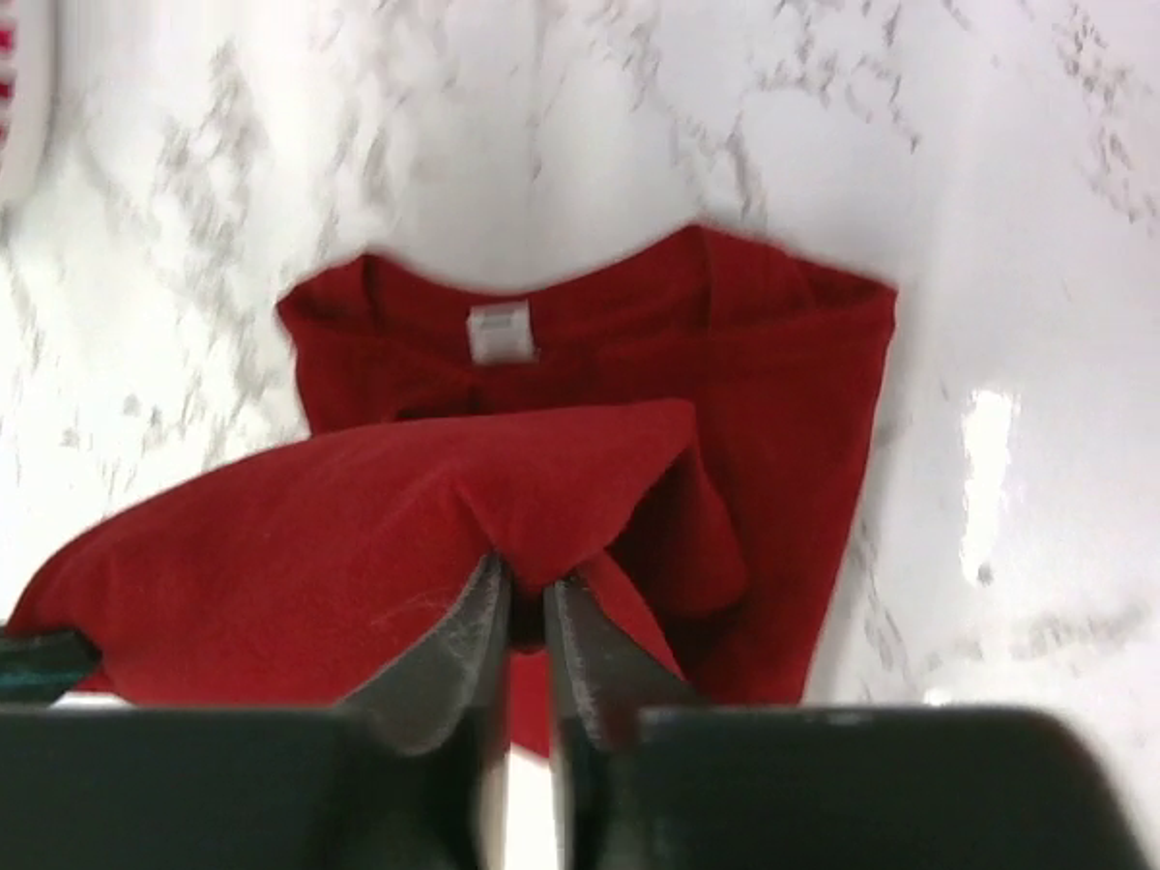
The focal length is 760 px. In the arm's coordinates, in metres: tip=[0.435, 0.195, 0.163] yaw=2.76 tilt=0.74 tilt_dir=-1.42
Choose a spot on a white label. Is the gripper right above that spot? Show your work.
White label: at (499, 329)
Spot straight below the gripper: (692, 440)
Offset right in the picture ≈ -0.080 m
Offset up in the picture ≈ 0.037 m
Picture right, in the arm's axes = (cos(yaw), sin(yaw)) = (cos(2.76), sin(2.76)) = (-0.928, 0.372)
Picture up, in the arm's axes = (-sin(yaw), cos(yaw)) = (-0.372, -0.928)
Move = offset right × picture right + offset up × picture up = -0.080 × (-0.928, 0.372) + 0.037 × (-0.372, -0.928) = (0.060, -0.064) m
Goal = tip + move = (0.435, 0.195) + (0.060, -0.064) = (0.495, 0.131) m
Length of the move = √(0.060² + (-0.064)²) = 0.088 m
Lined up (within 0.02 m)? 0.088 ≥ 0.02, so no
